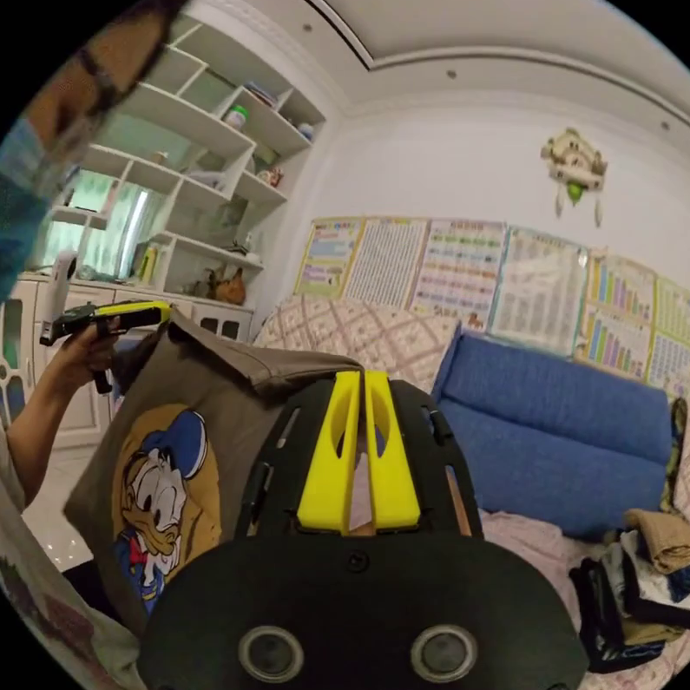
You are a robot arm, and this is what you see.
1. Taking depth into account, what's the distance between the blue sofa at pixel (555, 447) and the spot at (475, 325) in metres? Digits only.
0.686
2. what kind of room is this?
a home living room
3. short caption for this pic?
Holding up a Donald Duck garment with handheld grippers
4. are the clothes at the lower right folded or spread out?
folded and stacked
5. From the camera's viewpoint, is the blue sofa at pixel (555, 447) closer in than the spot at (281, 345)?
yep
